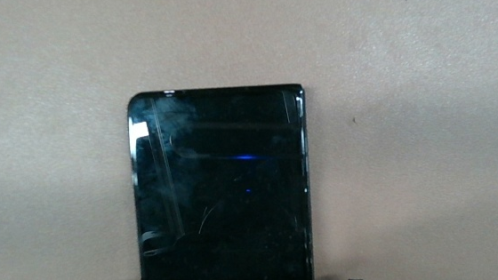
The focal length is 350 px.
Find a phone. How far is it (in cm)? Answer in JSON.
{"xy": [221, 185], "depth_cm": 13.7}
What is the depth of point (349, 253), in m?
0.152
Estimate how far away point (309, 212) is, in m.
0.141
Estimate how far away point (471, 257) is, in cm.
15.4
